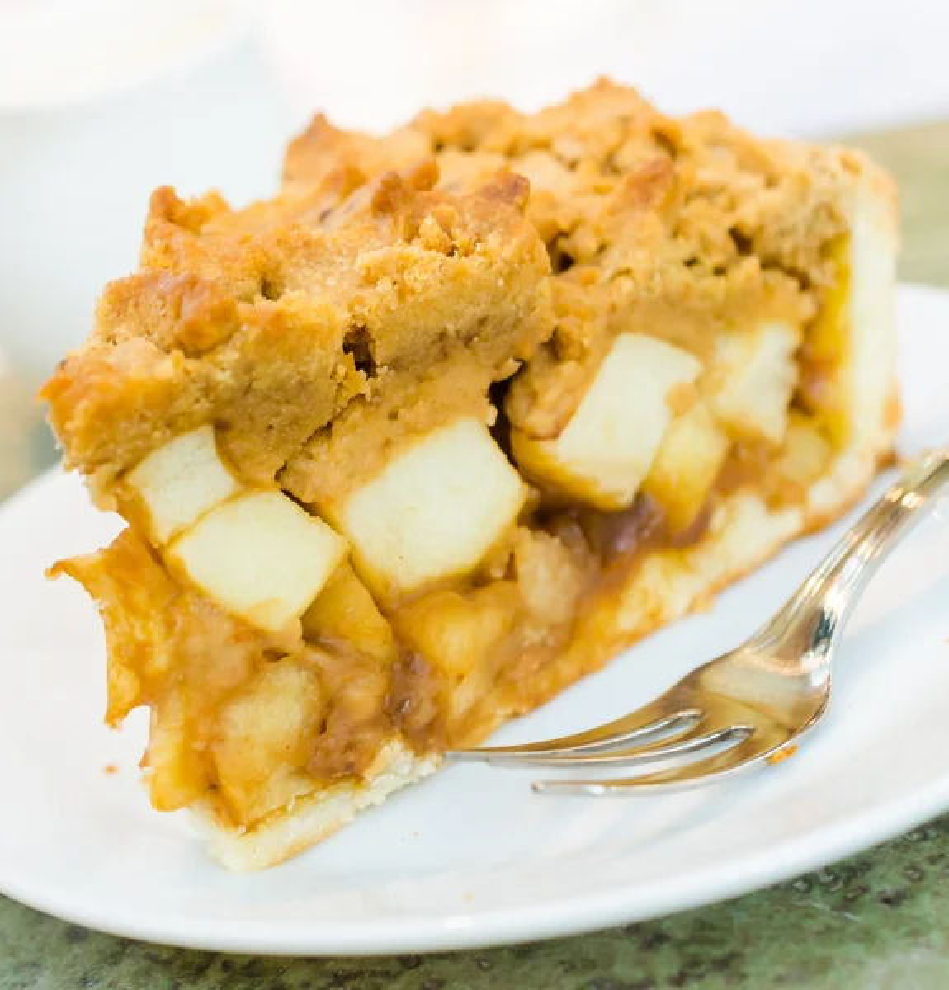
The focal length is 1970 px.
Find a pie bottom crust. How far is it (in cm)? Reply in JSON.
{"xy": [618, 622], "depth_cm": 24.1}
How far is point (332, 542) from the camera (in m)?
0.217
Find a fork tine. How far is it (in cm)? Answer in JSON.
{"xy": [618, 756], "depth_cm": 20.3}
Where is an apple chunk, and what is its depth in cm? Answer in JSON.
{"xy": [613, 424], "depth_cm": 23.6}
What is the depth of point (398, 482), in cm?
22.2
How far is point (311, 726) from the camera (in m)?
0.219
